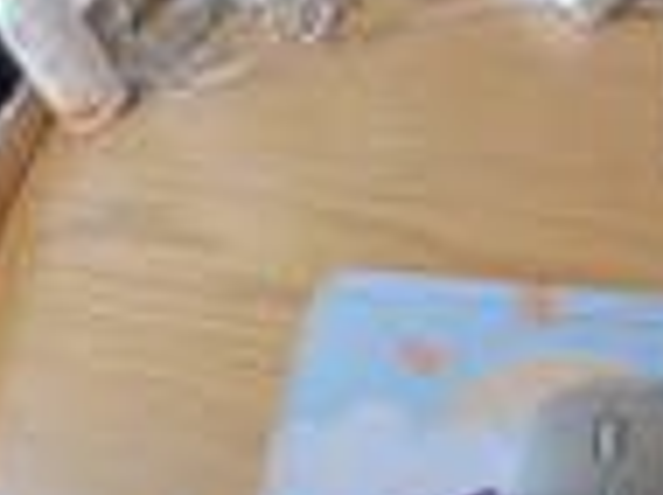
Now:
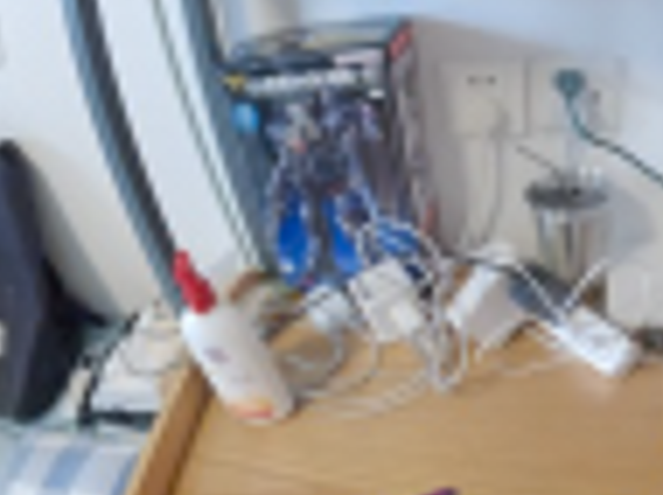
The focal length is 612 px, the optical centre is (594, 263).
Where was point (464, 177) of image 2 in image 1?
out of view
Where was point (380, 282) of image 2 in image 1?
out of view
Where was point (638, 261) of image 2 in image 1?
out of view
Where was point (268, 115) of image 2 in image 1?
out of view
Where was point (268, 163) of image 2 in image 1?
out of view
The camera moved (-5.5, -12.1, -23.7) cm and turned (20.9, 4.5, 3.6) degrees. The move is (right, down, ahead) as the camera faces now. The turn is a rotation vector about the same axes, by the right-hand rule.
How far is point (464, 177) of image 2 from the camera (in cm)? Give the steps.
Match in image 1: out of view, so can't triangulate
Estimated depth ≈ 66.9 cm
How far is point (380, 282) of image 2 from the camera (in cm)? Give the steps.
Match in image 1: out of view, so can't triangulate
Estimated depth ≈ 61.5 cm
